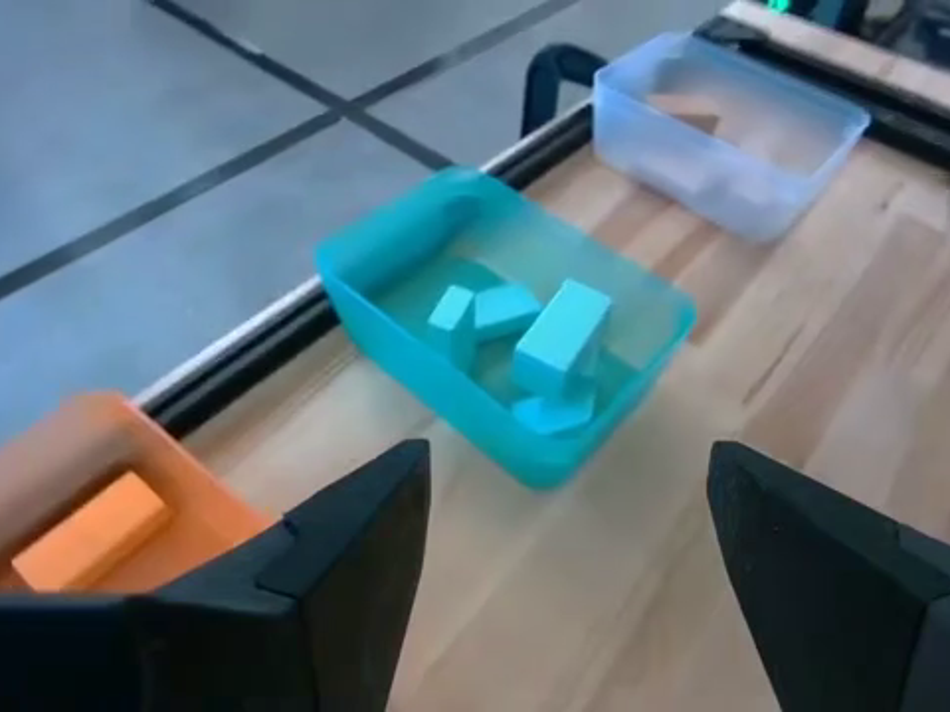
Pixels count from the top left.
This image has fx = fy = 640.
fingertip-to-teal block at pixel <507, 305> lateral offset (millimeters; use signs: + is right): -21
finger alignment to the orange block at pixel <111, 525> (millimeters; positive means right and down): -204, 119
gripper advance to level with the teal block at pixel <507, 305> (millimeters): 296
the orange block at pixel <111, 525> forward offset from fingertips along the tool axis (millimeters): 158
